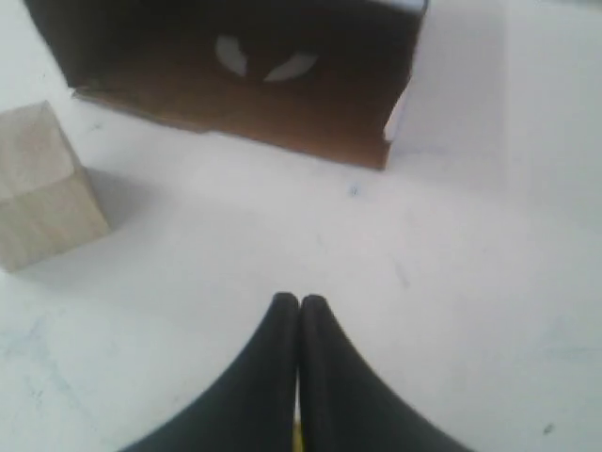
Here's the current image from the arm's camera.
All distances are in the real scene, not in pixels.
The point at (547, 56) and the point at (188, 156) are 0.32 m apart.
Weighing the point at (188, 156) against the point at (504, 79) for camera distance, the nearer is the point at (188, 156).
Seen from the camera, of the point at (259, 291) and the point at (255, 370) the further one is the point at (259, 291).
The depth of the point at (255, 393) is 0.07 m.
